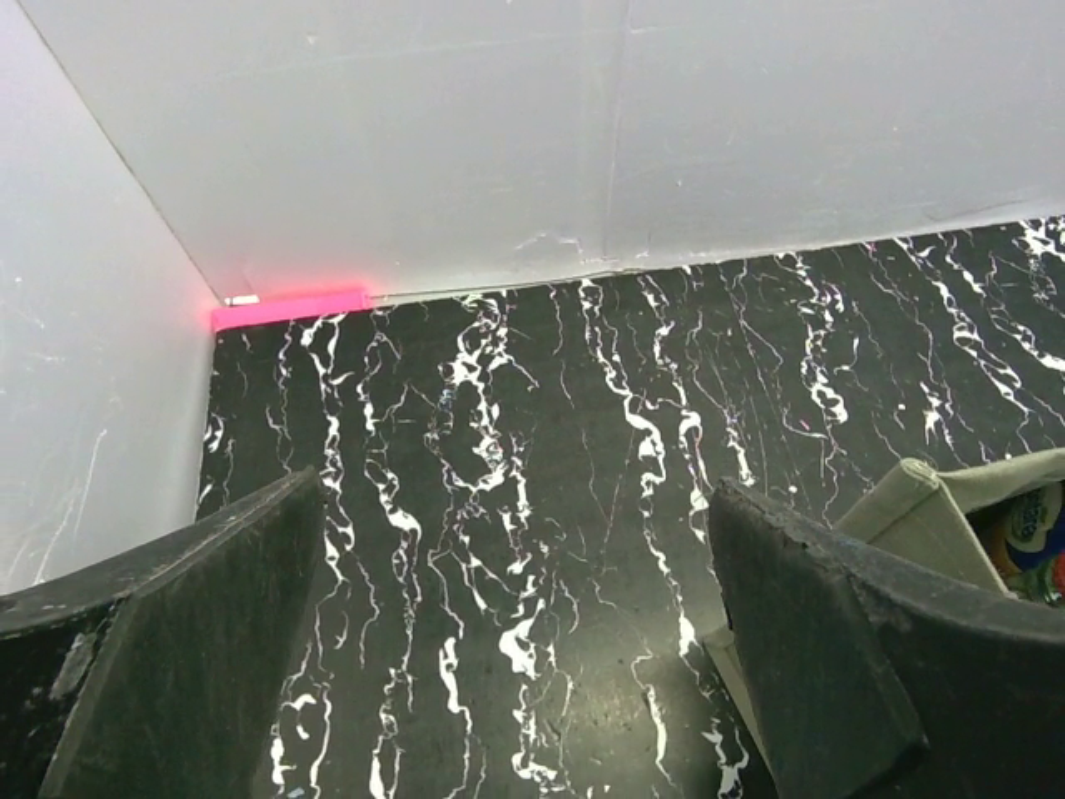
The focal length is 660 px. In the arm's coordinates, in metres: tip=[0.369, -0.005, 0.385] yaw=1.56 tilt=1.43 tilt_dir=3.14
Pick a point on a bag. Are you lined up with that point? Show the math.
Bag: at (932, 496)
Where the gripper would land if it went straight down: (528, 704)
Gap right in the image ≈ 0.142 m
Gap up in the image ≈ 0.029 m
Image right, in the arm's axes = (cos(yaw), sin(yaw)) = (cos(1.56), sin(1.56)) = (0.011, 1.000)
Image up, in the arm's axes = (-sin(yaw), cos(yaw)) = (-1.000, 0.011)
Move = gap right × image right + gap up × image up = 0.142 × (0.011, 1.000) + 0.029 × (-1.000, 0.011) = (-0.027, 0.142) m
New position = tip + move = (0.369, -0.005) + (-0.027, 0.142) = (0.342, 0.137) m
Length of the move = √((-0.027)² + 0.142²) = 0.145 m
Lined up (within 0.02 m)? 0.145 ≥ 0.02, so no
